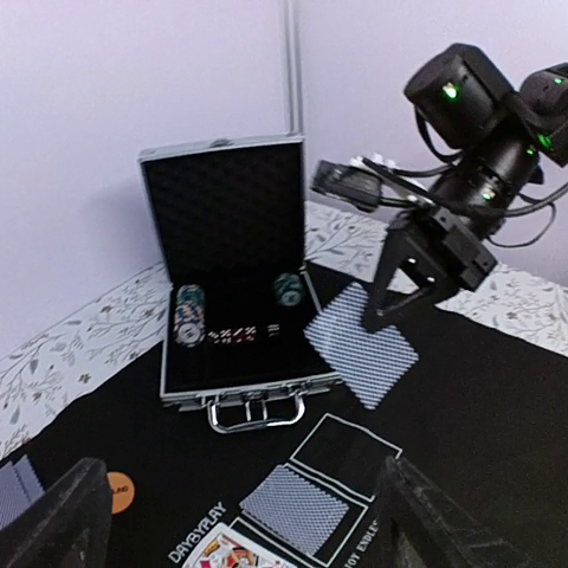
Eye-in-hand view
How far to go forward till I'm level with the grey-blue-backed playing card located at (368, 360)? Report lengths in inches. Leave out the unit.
7.2

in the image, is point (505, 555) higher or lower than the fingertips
lower

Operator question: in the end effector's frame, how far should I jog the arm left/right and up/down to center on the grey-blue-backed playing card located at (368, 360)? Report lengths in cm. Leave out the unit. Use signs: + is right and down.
(+9.8, +10.0)

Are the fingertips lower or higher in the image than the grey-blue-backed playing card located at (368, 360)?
lower

